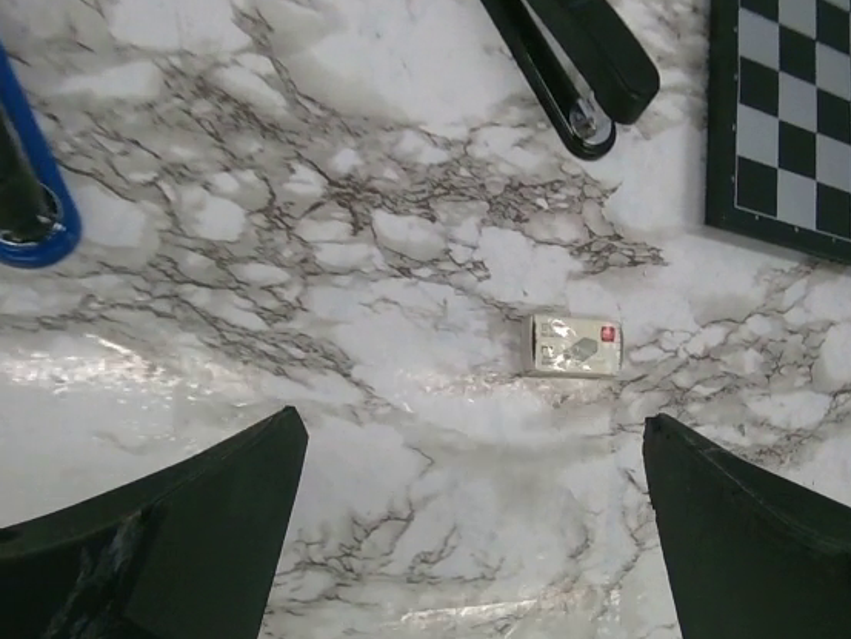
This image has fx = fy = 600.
Which way is the stapler at (582, 26) from the fingertips, left or right, and how far in mm?
Right by 51 mm.
Looking at this frame, how far are the fingertips from the small white box at (565, 347) in mm?
183 mm.
How much further along its pointing direction must the tool tip go to reach the level of the stapler at (582, 26) in mm?
245 mm.
